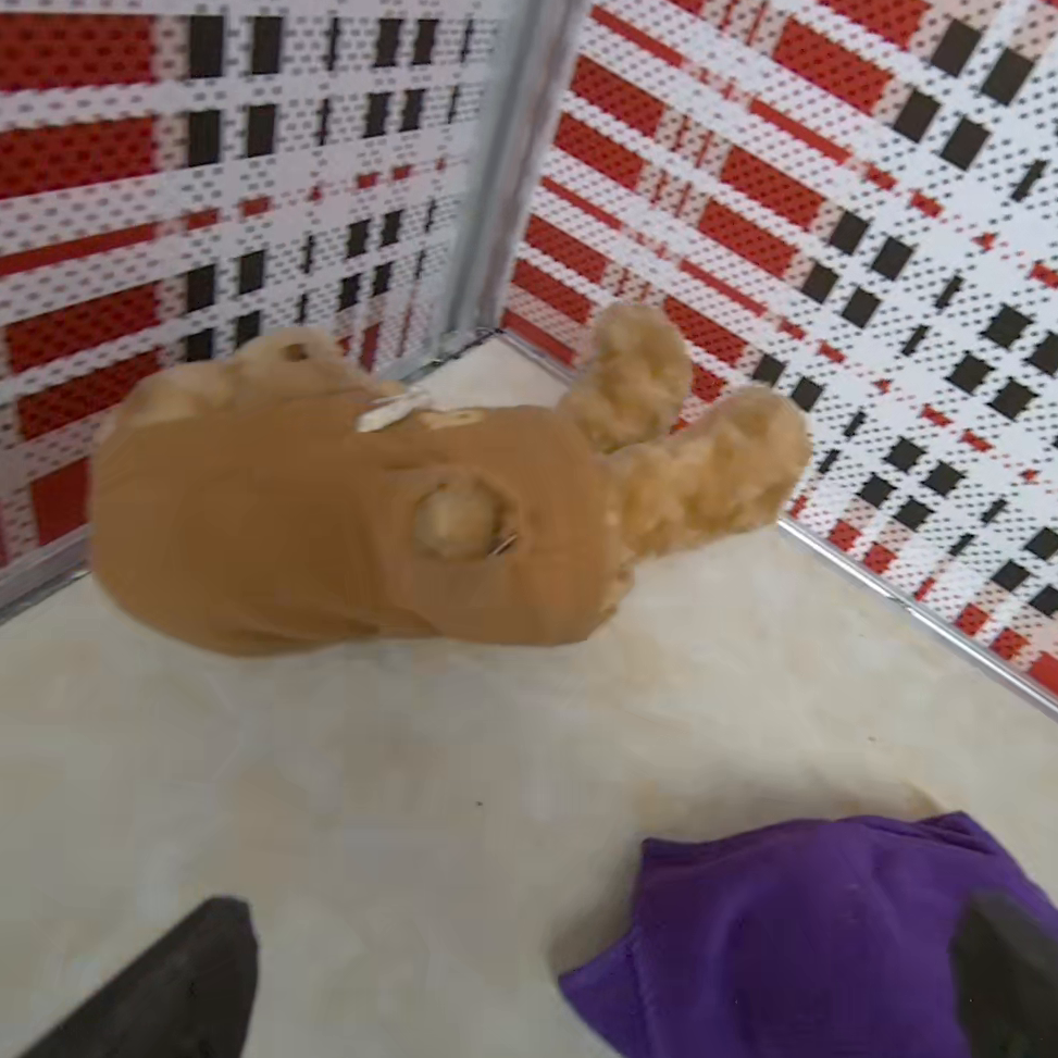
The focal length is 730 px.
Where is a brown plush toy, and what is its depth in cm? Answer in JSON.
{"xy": [358, 508], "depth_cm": 26.5}
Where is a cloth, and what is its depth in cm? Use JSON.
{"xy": [786, 982], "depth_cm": 25.0}
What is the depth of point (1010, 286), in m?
0.433
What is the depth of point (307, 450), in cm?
26.8
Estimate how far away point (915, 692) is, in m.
0.452
